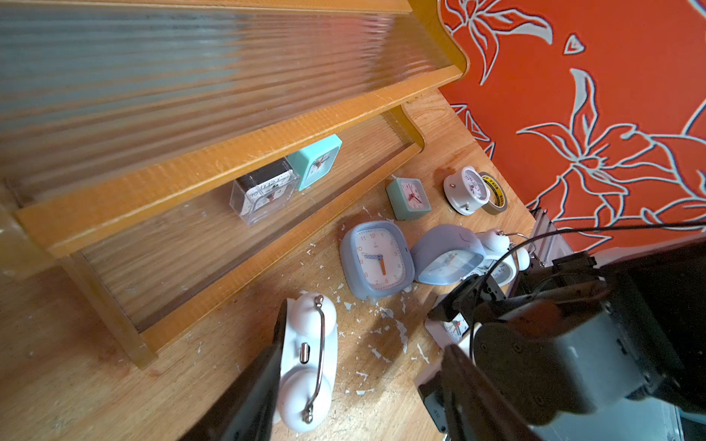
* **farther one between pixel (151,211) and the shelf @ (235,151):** shelf @ (235,151)
